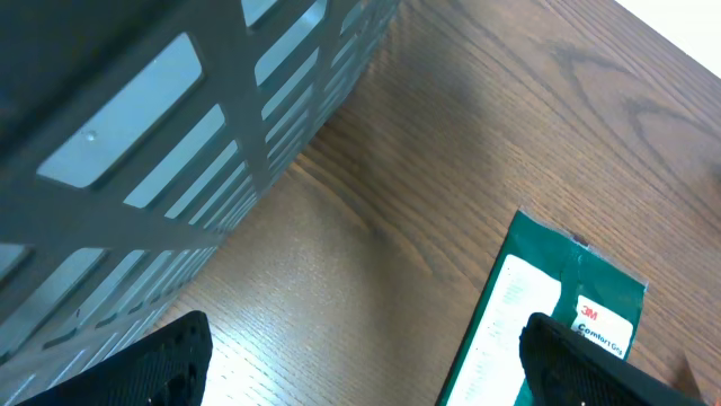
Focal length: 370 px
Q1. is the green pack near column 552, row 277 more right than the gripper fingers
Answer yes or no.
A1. Yes

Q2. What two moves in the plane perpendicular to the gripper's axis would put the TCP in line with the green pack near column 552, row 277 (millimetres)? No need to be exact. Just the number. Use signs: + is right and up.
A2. (159, -117)

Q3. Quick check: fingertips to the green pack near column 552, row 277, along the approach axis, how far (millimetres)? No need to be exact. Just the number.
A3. 176

